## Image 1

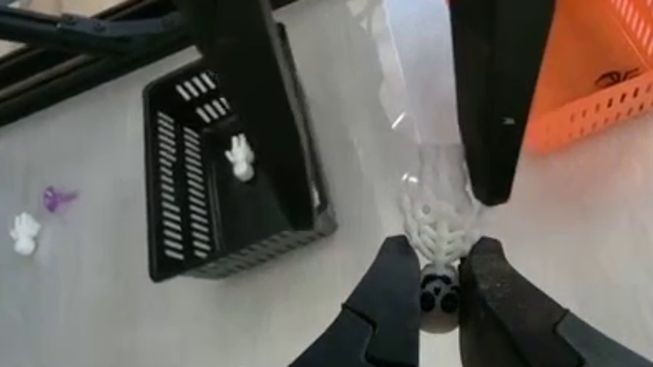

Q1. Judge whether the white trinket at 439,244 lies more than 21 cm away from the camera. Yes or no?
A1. No.

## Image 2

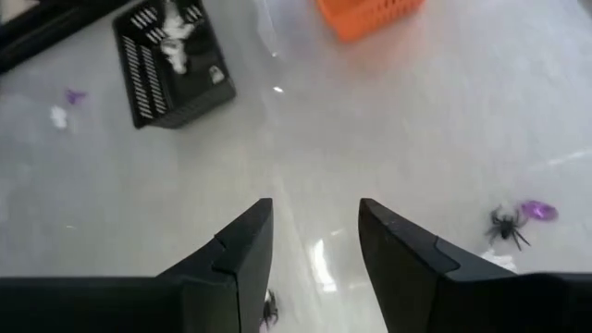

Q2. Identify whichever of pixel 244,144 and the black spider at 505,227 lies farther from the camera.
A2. Pixel 244,144, by depth.

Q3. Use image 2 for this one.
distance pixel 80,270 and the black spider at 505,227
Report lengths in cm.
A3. I'd say 44.0 cm.

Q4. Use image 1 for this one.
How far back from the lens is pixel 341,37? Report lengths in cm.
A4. Approximately 42.9 cm.

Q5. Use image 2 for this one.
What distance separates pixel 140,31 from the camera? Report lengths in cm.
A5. It's 36.7 cm away.

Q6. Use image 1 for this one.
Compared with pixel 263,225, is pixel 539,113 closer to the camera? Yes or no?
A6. Yes.

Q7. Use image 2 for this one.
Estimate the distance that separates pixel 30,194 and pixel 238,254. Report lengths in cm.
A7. Roughly 48.0 cm.

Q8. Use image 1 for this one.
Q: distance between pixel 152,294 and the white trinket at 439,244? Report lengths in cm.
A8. 32.6 cm

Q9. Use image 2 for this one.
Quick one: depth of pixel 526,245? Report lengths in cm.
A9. It's roughly 23.4 cm from the lens.

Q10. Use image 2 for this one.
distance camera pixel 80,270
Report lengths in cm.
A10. 34.9 cm from the camera.

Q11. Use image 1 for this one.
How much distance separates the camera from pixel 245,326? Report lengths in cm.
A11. I'd estimate 34.7 cm.

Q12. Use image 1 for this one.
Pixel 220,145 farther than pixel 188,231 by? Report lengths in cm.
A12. Pixel 220,145 is 5.8 cm farther back.

